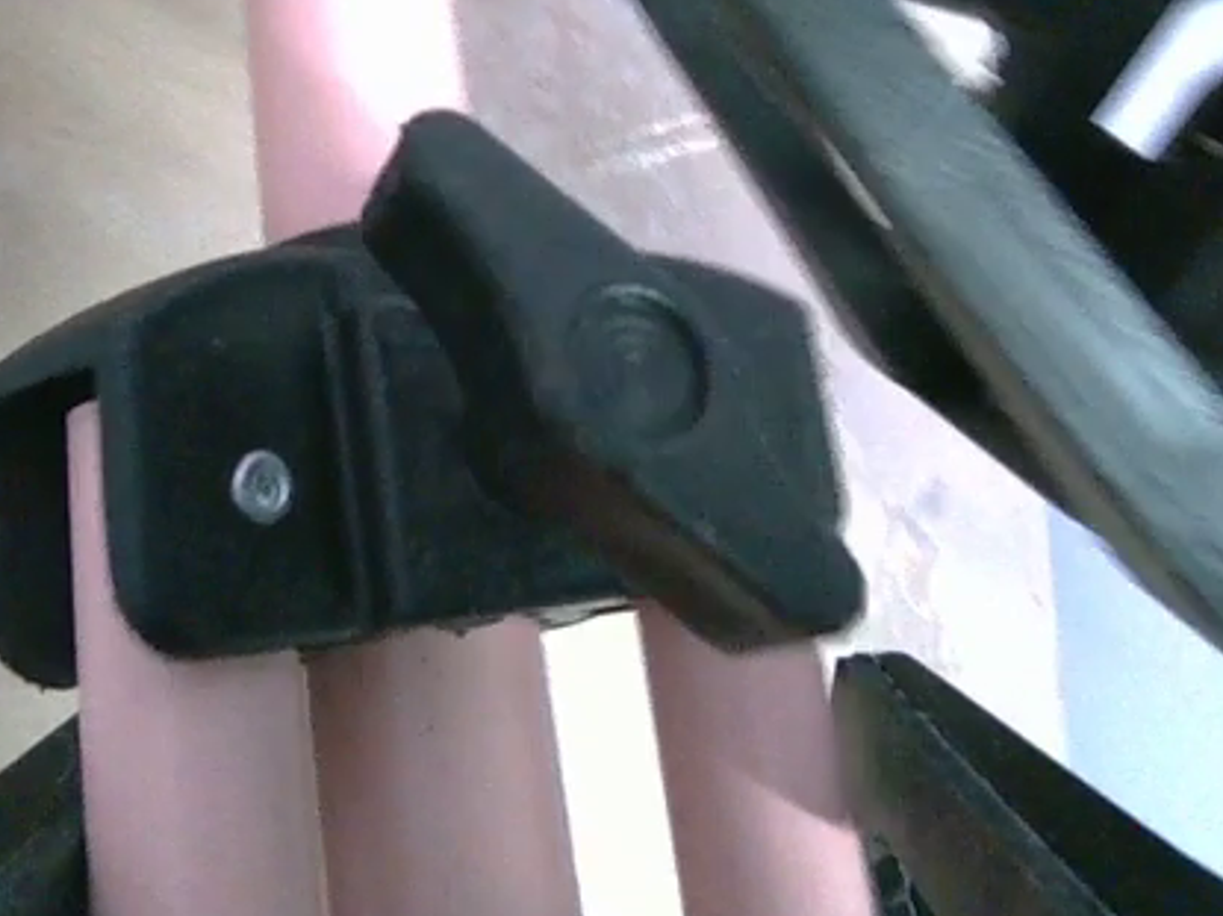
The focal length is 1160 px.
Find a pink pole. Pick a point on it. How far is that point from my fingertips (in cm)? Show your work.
Where the fingertips would meet: at (523, 723), depth ≈ 9.5 cm
Pink pole: at (770, 855), depth ≈ 8.2 cm
Ahead = object depth - fingertip depth = 8.2 - 9.5 = -1.3 cm
Right of the fingertips ≈ 1.8 cm
Down from the fingertips ≈ 0.5 cm
Straight-line distance = √(ahead² + right² + down²) = √((-1.3)² + 1.8² + 0.5²) = 2.3 cm
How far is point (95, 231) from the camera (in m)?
0.159
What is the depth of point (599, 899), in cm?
22.2
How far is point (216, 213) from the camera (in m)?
0.177
